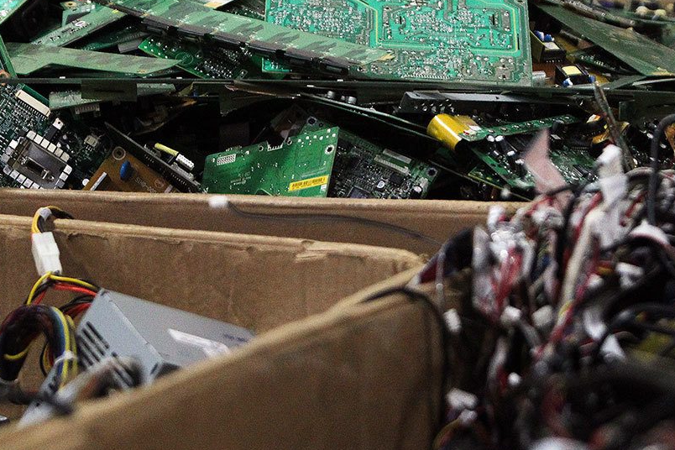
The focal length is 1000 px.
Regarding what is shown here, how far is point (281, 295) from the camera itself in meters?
1.67

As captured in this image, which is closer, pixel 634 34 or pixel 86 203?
pixel 86 203

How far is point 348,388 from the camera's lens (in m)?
1.26

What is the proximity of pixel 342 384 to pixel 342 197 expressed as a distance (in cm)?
87

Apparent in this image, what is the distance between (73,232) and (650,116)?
49.0 inches

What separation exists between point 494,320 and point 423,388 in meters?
0.13

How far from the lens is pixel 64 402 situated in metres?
1.11

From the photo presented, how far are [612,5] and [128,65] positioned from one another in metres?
1.61

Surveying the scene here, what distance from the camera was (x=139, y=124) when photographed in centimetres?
227

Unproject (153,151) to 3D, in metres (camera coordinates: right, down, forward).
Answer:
(-0.42, -0.17, 2.24)

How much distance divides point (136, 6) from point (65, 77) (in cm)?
23

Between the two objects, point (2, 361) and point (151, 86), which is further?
point (151, 86)

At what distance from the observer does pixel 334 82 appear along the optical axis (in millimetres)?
2115

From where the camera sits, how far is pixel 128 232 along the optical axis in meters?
1.75

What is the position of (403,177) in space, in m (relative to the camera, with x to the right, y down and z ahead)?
(0.14, -0.10, 2.18)

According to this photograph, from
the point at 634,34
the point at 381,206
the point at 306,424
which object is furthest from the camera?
the point at 634,34

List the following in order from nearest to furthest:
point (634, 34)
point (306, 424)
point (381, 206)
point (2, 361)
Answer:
point (306, 424) < point (2, 361) < point (381, 206) < point (634, 34)

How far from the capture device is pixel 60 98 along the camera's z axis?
215 centimetres

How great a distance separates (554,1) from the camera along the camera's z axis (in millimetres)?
2544

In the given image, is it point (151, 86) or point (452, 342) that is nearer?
point (452, 342)

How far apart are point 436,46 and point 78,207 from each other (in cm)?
87

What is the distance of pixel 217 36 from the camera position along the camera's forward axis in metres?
2.12

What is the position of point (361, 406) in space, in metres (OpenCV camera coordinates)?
(0.03, 0.23, 1.28)
